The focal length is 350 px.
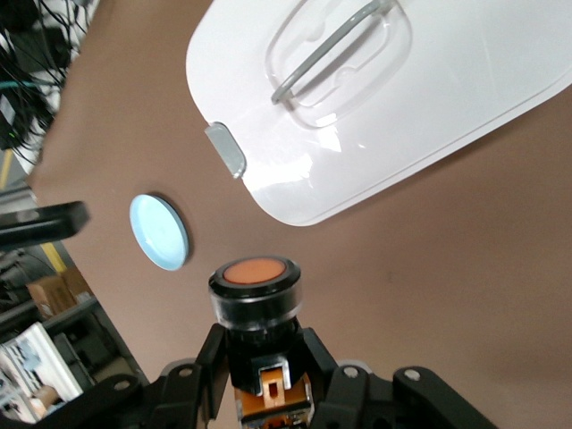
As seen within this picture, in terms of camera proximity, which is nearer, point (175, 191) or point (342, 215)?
point (342, 215)

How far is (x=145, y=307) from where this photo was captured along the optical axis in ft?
3.270

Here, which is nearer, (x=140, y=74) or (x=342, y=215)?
(x=342, y=215)

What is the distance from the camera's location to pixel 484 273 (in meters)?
0.432

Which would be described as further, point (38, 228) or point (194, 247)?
point (194, 247)

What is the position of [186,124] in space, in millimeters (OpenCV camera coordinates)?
(-186, -167, 632)

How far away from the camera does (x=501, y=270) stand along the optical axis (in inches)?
16.50

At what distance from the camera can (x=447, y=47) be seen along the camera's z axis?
0.793 ft

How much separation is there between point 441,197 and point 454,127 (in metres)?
0.188

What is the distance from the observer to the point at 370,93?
282 mm

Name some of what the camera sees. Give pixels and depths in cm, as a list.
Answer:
- switch [256,290]: 12.6 cm

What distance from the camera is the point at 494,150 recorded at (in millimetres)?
379

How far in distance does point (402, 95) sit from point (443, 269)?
279mm

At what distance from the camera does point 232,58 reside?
0.341 m

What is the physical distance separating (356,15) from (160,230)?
2.241 ft

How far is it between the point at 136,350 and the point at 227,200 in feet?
2.638

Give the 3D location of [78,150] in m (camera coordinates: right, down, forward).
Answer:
(-0.542, -0.169, 0.886)

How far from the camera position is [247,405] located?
131mm
